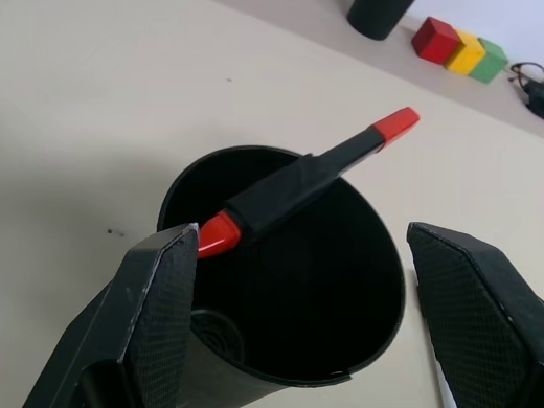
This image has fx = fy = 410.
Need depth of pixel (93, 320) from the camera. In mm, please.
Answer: Estimated at 65 mm.
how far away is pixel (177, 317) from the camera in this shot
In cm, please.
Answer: Roughly 8.5 cm.
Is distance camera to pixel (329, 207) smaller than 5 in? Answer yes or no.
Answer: No.
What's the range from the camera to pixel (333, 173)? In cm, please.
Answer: Approximately 15.6 cm.
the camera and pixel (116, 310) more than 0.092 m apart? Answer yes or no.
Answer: No.
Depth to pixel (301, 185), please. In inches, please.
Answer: 5.8 in.
